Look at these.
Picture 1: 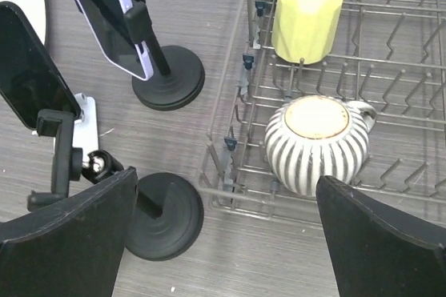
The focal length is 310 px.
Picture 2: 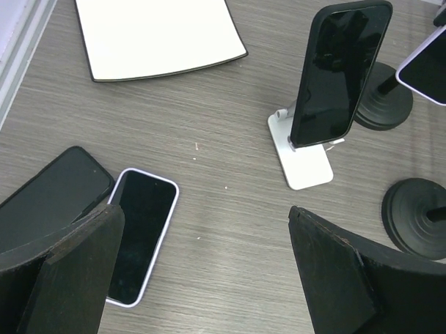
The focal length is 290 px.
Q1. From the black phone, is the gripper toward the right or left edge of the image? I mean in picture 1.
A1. Right

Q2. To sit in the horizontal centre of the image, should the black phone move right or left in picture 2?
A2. Left

